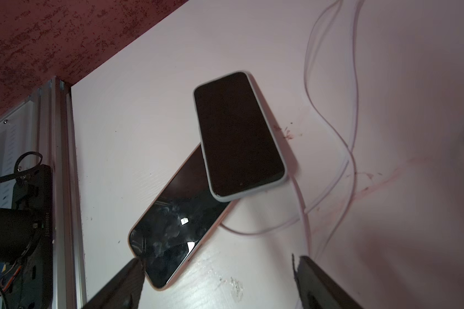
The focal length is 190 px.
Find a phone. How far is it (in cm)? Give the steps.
Pixel: (243, 158)
Endpoints: (201, 146), (268, 124)
Span in the image = √((268 − 201)² + (146 − 124)²) = 71 px
Physical span ≈ 7.4 cm
Depth = focal length × physical span / span in the image = 190 × 7.4 / 71 = 19.8 cm
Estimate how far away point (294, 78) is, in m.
0.223
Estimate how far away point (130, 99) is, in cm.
30.3
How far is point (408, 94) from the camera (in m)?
0.178
